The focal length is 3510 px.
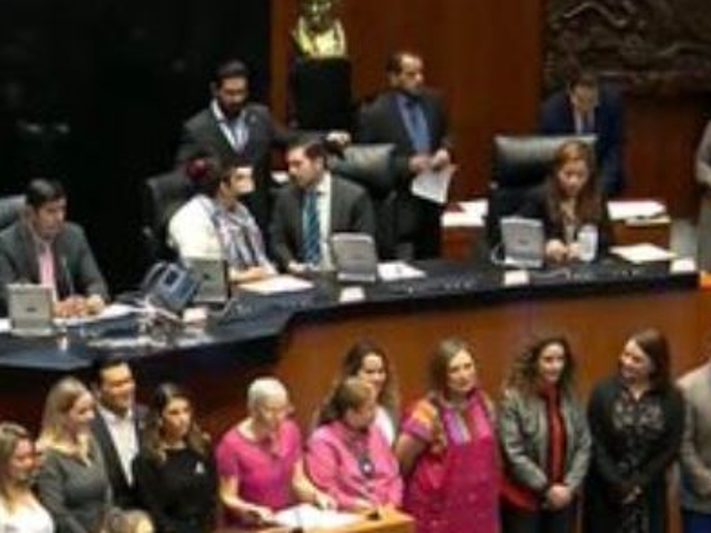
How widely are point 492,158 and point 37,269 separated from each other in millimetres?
3838

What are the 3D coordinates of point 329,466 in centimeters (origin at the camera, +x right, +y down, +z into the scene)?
(-9, 68, 1197)

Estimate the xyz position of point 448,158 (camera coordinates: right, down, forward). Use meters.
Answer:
(0.40, -0.47, 15.41)

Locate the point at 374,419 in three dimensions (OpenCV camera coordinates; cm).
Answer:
(7, 52, 1206)

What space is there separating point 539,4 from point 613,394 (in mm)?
5361

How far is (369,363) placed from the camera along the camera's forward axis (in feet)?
39.7

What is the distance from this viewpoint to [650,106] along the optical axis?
17668 millimetres

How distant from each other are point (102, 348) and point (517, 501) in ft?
5.18

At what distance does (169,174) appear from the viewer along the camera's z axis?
15.0m

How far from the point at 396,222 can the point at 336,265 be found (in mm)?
1512

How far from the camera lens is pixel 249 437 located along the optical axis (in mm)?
11866

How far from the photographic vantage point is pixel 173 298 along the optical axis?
13042mm

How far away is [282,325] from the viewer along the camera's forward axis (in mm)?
12916

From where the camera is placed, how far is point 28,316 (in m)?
12.7

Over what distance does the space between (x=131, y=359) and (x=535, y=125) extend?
18.1 feet

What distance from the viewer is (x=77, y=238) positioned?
43.9ft

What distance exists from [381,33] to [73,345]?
543 centimetres

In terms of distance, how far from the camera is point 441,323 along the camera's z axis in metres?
13.3
